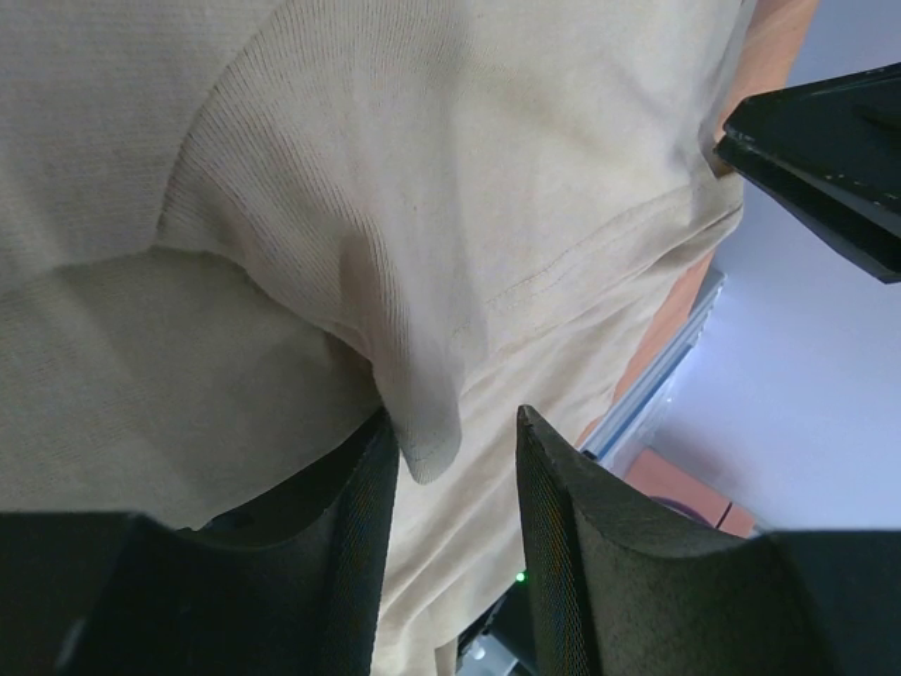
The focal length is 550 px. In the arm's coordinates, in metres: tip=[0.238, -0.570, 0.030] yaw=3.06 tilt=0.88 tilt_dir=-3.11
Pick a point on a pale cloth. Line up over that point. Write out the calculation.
Pale cloth: at (286, 217)
Where the gripper would land: (430, 400)
Offset right in the picture ≈ -0.032 m
Offset up in the picture ≈ 0.076 m
Picture right, in the arm's axes = (cos(yaw), sin(yaw)) = (cos(3.06), sin(3.06)) = (-0.997, 0.082)
Picture up, in the arm's axes = (-sin(yaw), cos(yaw)) = (-0.082, -0.997)
Move = offset right × picture right + offset up × picture up = -0.032 × (-0.997, 0.082) + 0.076 × (-0.082, -0.997) = (0.026, -0.078) m
Target = tip + move = (0.238, -0.570) + (0.026, -0.078) = (0.264, -0.648) m
Length of the move = √(0.026² + (-0.078)²) = 0.082 m
Lined up before moving (within 0.02 m)? 0.082 ≥ 0.02, so no
